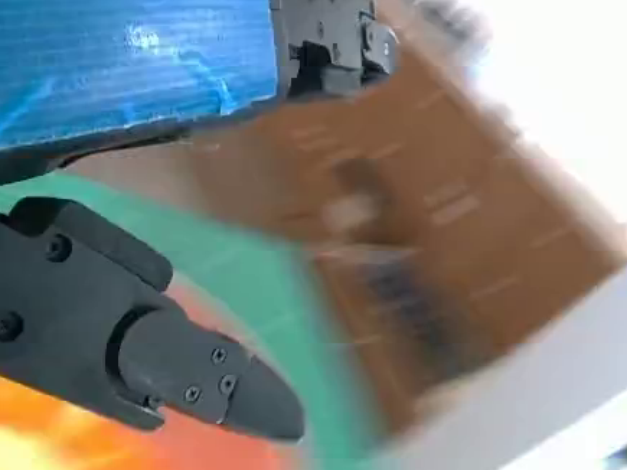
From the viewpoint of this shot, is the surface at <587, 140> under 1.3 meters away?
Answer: no
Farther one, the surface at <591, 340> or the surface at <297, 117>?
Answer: The surface at <297, 117>, by depth.
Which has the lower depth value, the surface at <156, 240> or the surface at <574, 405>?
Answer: The closer one is the surface at <156, 240>.
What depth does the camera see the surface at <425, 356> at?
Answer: The surface at <425, 356> sits about 1.65 meters away.
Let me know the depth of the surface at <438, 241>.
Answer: It's 1.74 meters away.
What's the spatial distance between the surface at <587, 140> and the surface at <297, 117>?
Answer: Somewhere around 0.97 meters.
